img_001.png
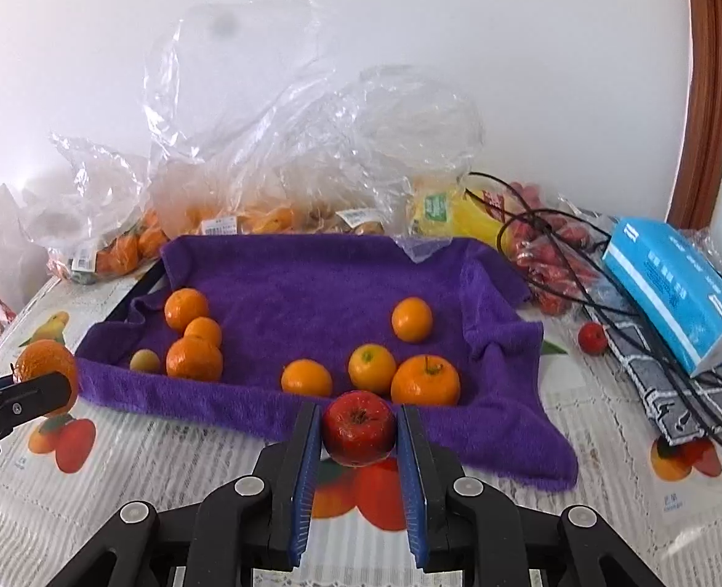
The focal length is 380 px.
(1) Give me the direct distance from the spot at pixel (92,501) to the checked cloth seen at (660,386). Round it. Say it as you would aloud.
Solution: forty-two centimetres
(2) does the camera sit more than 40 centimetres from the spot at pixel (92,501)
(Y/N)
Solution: N
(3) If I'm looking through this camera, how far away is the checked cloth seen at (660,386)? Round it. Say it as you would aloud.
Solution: twenty-two centimetres
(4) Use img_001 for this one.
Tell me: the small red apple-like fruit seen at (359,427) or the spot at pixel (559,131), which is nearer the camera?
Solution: the small red apple-like fruit seen at (359,427)
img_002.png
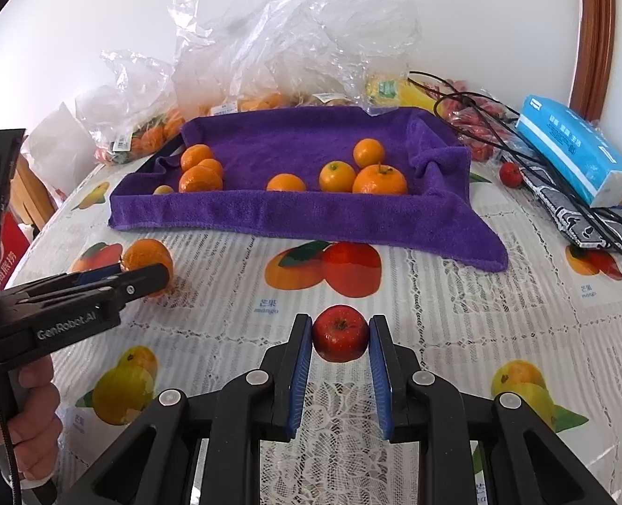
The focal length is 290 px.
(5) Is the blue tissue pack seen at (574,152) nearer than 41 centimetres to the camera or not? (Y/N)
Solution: Y
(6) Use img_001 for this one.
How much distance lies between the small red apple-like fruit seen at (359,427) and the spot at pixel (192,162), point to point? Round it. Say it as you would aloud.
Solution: twenty-two centimetres
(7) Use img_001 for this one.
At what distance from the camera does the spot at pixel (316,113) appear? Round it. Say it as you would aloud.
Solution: thirty centimetres
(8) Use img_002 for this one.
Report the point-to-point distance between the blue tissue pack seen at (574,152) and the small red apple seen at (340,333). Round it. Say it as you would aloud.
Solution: thirty-one centimetres
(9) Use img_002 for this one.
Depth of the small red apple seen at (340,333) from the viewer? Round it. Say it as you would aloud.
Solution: ten centimetres
